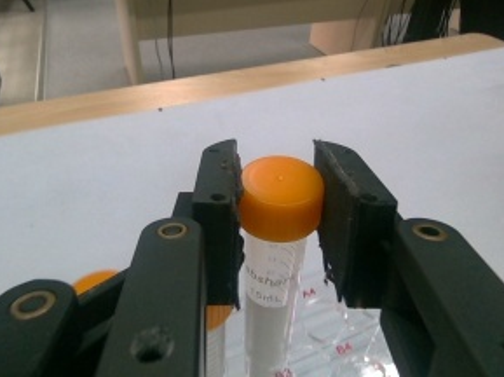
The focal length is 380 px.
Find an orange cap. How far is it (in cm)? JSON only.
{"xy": [281, 180], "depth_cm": 9.8}
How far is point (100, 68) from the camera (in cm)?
210.8
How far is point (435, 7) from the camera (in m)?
1.403
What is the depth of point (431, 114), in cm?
40.1
